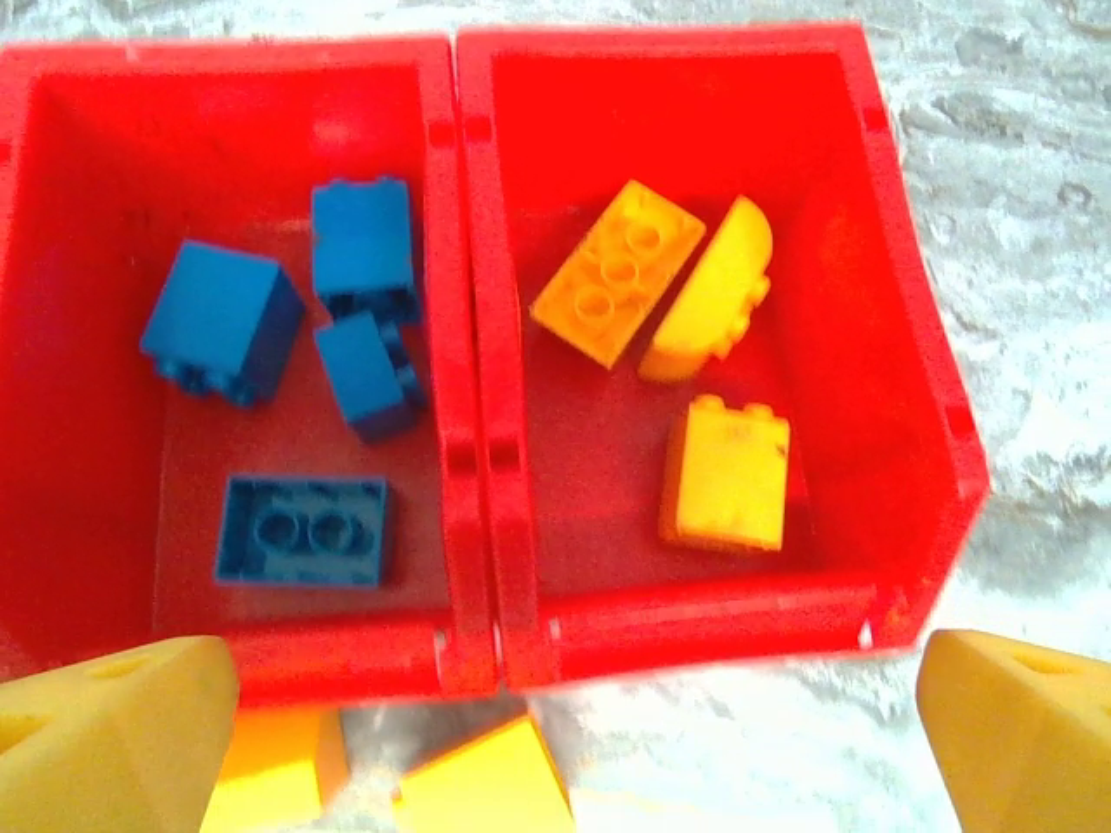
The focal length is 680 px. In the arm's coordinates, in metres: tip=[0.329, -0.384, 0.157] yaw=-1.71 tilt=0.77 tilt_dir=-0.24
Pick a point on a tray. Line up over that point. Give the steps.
Tray: at (473, 521)
Where the gripper would land: (541, 657)
Gap right in the picture ~ -0.017 m
Gap up in the picture ~ 0.029 m
Picture right, in the arm's axes = (cos(yaw), sin(yaw)) = (cos(-1.71), sin(-1.71)) = (-0.139, -0.990)
Picture up, in the arm's axes = (-sin(yaw), cos(yaw)) = (0.990, -0.139)
Move = gap right * picture right + gap up * picture up = -0.017 * (-0.139, -0.990) + 0.029 * (0.990, -0.139) = (0.031, 0.013) m
Target = tip + move = (0.329, -0.384) + (0.031, 0.013) = (0.360, -0.371) m
Length of the move = sqrt(0.031**2 + 0.013**2) = 0.034 m
Lined up before the move (within 0.02 m)? 0.034 >= 0.02, so no
